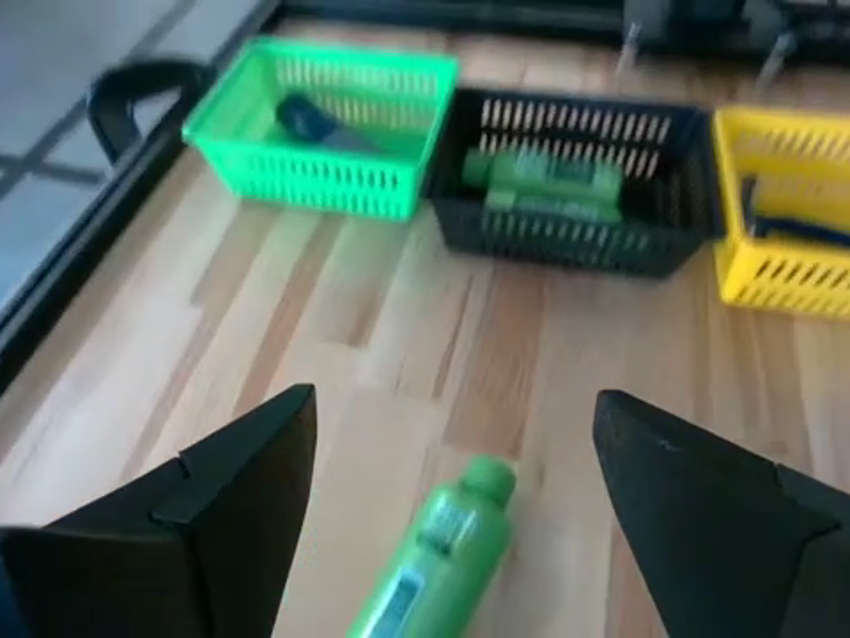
Tell me: left or right, which way does the green bin near (385, 89) have to move in this photo to be in line with the gripper? Return JSON.
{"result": "right"}
As seen in this image, should the gripper go down or up to get clear of the black bin near (652, 139)? Return JSON.
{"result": "down"}
What direction should the gripper shift laterally to get farther from the black bin near (652, 139)? Return JSON.
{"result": "left"}
With respect to the image's vertical axis, is the bright green travel bottle displaced down or up from the green bin near (385, 89)? Return JSON.
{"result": "down"}
The bright green travel bottle: which way does the black bin near (652, 139) have to move to get there, right or left? Return JSON.
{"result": "left"}
When the bright green travel bottle is moved over to the green bin near (385, 89), does it end up farther from the camera or closer to it? Return JSON.
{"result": "farther"}
Looking at the bright green travel bottle, would the black bin near (652, 139) have to come closer to the camera or go farther from it to end up there? Return JSON.
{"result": "closer"}
